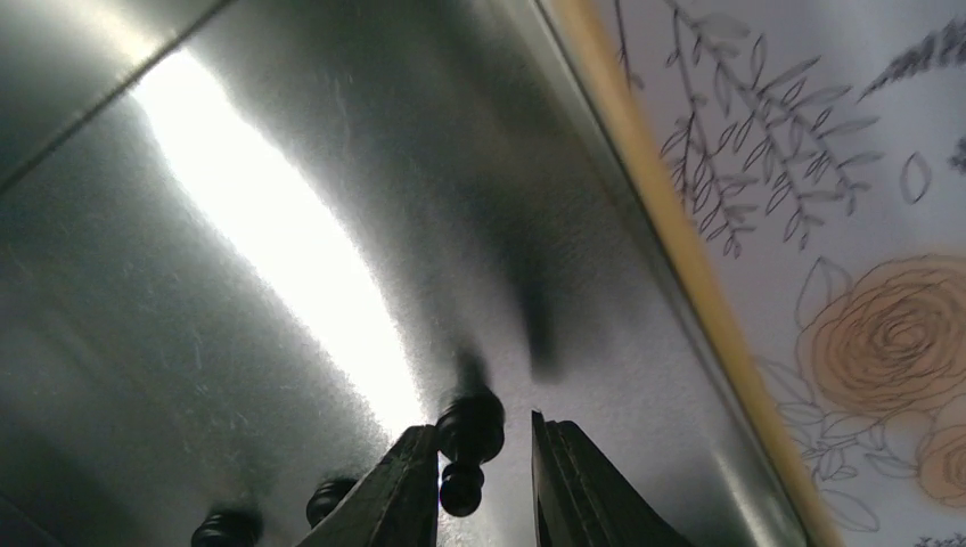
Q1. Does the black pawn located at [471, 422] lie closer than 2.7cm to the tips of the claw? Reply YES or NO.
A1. YES

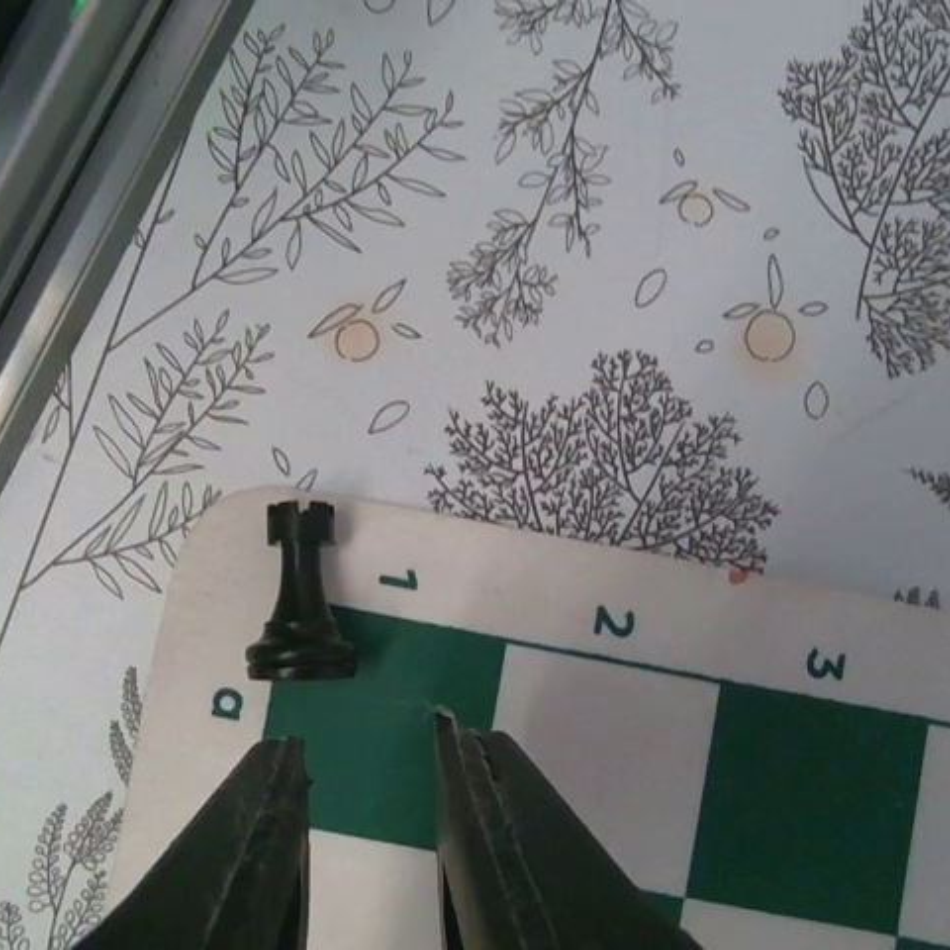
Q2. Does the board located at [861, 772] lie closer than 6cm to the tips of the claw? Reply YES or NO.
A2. NO

